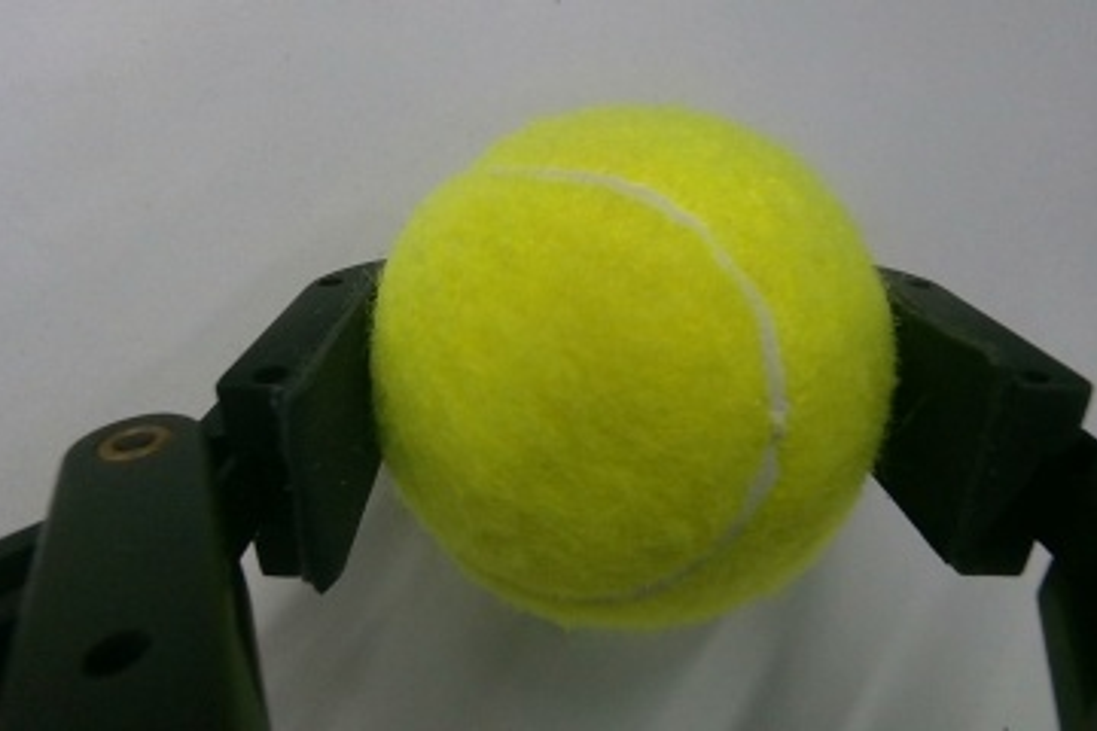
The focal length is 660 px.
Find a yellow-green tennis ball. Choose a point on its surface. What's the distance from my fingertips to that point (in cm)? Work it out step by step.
Where the fingertips would meet: at (601, 336), depth ≈ 10.8 cm
Yellow-green tennis ball: at (632, 370), depth ≈ 5.4 cm
Forward = object depth − fingertip depth = 5.4 − 10.8 = -5.4 cm
Right of the fingertips ≈ 0.0 cm
Down from the fingertips ≈ 0.5 cm
Straight-line distance = √(forward² + right² + down²) = √((-5.4)² + 0.0² + 0.5²) = 5.4 cm
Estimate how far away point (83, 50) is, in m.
0.12
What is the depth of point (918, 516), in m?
0.09
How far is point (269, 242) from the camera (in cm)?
12.0
